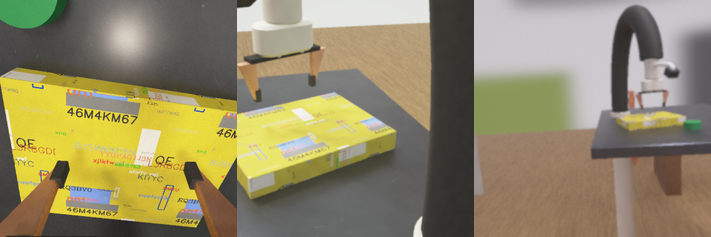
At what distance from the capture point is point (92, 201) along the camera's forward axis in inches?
8.10

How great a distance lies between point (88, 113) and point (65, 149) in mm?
43

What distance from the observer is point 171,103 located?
0.478 feet

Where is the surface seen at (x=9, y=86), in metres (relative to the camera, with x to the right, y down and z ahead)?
(-0.079, -0.023, 0.144)

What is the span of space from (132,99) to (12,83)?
0.289ft

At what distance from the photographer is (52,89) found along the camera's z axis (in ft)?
0.472

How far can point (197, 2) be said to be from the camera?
0.443 ft

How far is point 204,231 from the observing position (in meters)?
0.273

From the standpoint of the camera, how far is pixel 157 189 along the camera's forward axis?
193mm

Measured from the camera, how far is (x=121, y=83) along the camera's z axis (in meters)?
0.168

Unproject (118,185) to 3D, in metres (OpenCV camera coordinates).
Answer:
(0.000, 0.067, 0.192)

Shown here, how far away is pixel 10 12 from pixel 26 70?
0.150ft

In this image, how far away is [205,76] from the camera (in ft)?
0.529

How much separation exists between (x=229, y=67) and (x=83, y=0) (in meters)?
0.126

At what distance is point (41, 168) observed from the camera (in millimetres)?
184

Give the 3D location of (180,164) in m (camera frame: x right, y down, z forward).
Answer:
(0.057, 0.042, 0.175)

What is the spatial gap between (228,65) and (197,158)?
8.4 centimetres
